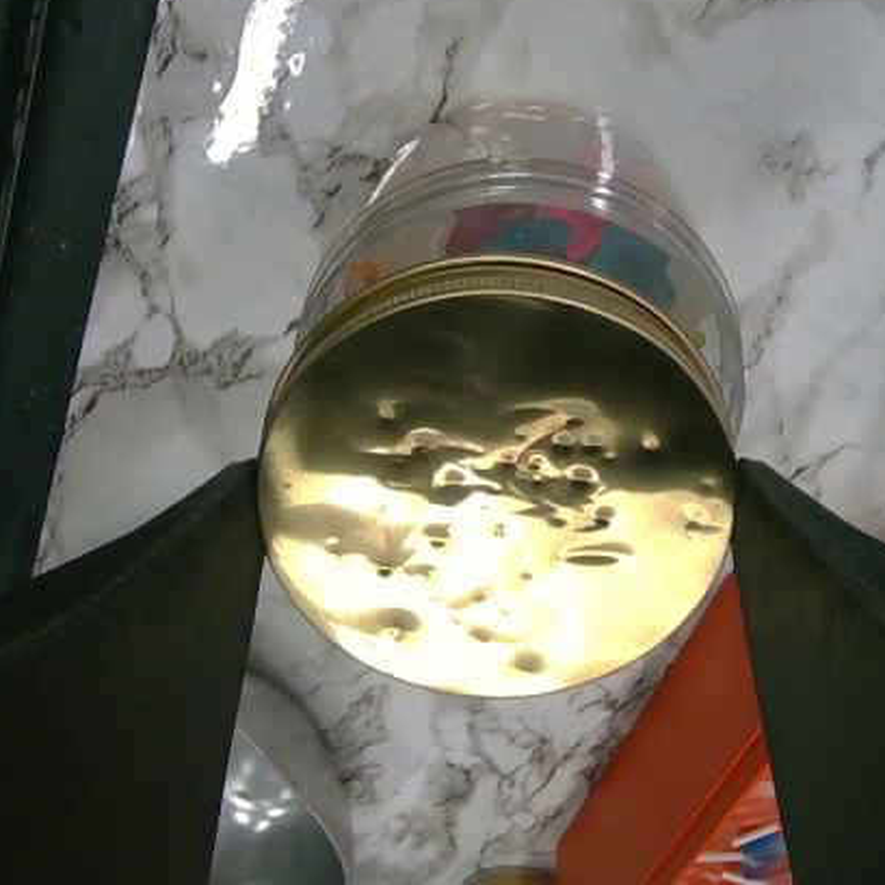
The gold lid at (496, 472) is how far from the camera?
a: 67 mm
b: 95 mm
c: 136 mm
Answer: c
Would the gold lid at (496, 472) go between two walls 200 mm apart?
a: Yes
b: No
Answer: a
